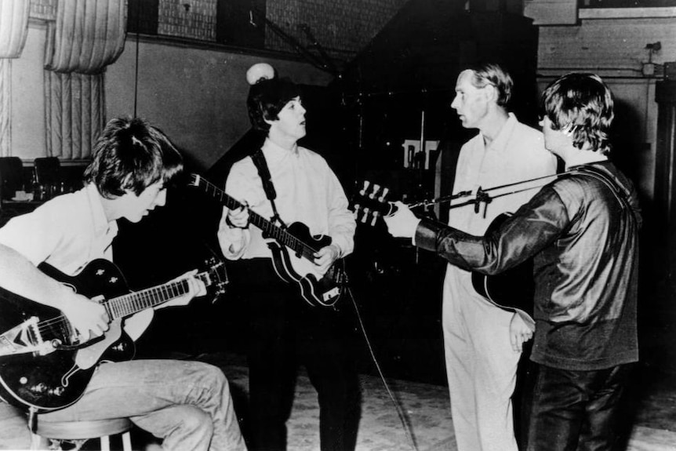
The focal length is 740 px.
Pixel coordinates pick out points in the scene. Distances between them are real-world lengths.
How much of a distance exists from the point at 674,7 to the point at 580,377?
7965 mm

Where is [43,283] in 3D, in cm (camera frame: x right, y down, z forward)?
(-99, 20, 250)

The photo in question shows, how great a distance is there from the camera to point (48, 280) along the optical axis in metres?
2.52

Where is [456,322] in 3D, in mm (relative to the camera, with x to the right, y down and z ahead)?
(542, 447, 3398)

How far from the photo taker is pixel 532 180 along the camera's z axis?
3025 millimetres

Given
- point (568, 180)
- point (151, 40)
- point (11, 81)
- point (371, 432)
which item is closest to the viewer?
point (568, 180)

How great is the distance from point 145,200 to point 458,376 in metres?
1.62

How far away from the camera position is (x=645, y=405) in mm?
5059

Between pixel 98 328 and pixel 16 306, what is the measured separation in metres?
0.30

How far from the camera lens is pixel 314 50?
10.4 metres

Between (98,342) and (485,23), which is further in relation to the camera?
(485,23)

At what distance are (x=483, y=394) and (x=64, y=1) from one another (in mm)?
5595

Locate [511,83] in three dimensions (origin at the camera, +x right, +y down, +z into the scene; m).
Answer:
(0.79, -0.65, 3.37)

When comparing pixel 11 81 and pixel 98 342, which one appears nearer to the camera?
pixel 98 342

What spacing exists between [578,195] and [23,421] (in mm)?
3713

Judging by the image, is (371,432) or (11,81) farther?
(11,81)

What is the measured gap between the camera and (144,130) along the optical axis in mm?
2873

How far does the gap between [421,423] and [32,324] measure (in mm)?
2764

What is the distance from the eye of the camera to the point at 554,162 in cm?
327

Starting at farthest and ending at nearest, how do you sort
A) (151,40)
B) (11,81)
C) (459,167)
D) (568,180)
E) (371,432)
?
(151,40)
(11,81)
(371,432)
(459,167)
(568,180)

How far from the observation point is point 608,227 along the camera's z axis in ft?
8.21

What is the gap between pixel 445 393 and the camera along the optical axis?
206 inches

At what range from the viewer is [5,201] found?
19.8 feet
